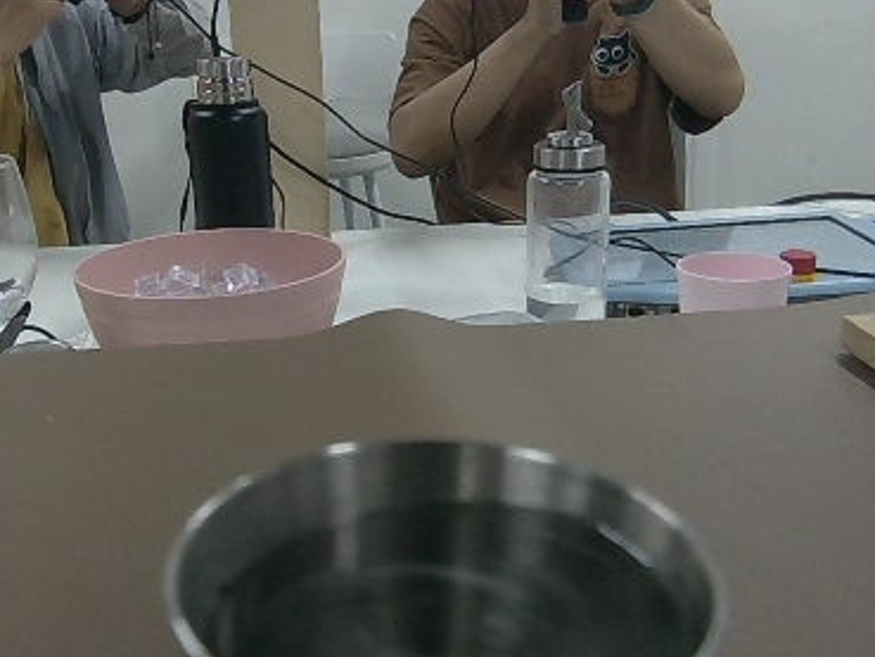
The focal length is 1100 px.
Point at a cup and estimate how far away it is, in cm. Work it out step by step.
Location: (719, 278)
Edge pixels: (679, 283), (790, 277)
Span in the image = √((790 − 679)² + (283 − 277)²) = 111 px
Physical span ≈ 7.2 cm
Distance = focal length × physical span / span in the image = 1100 × 7.2 / 111 = 71.4 cm
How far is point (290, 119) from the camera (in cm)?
116.1
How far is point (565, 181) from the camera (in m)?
0.788
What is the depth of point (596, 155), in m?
0.793
